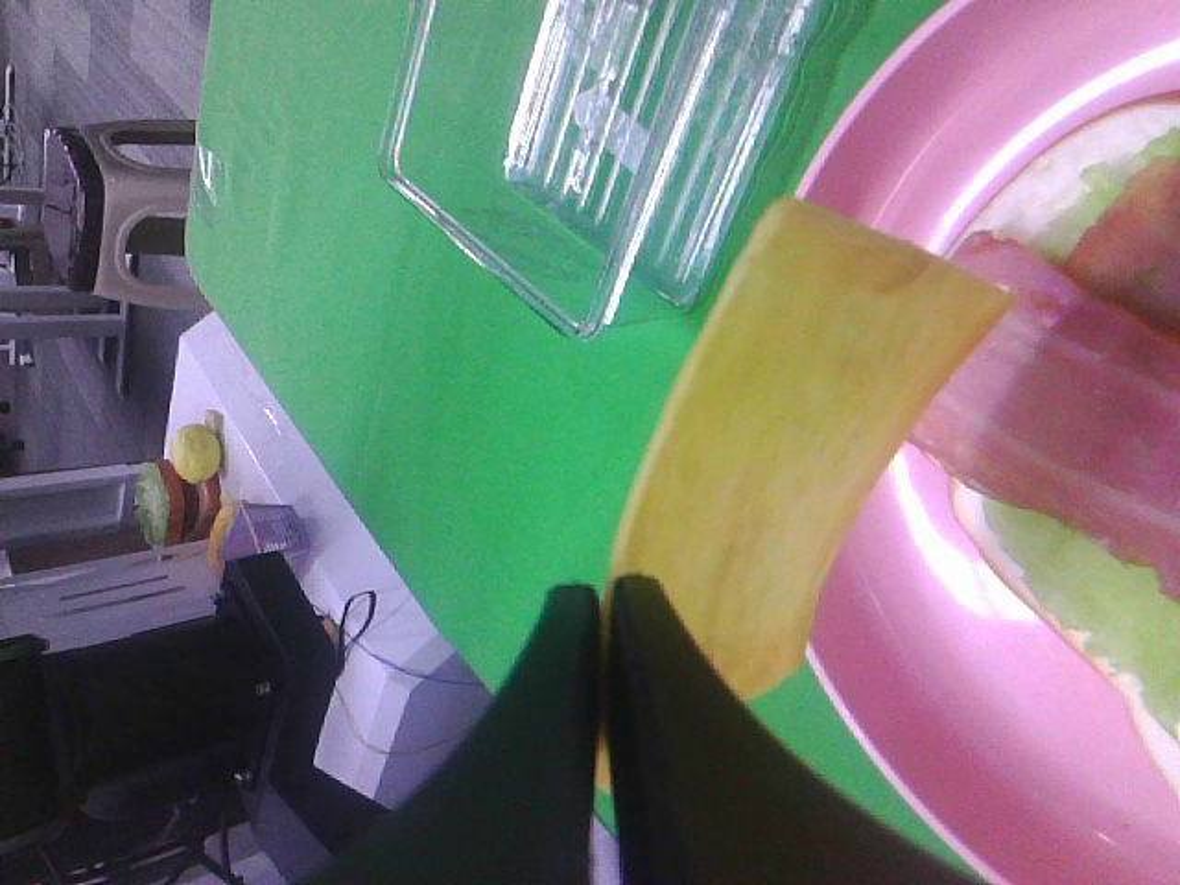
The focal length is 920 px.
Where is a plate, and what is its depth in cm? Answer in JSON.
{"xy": [1005, 738], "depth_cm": 22.0}
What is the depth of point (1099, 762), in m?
0.207
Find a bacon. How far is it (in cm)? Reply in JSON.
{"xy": [1059, 415], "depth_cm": 18.6}
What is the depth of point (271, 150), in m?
0.527
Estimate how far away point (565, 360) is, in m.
0.348
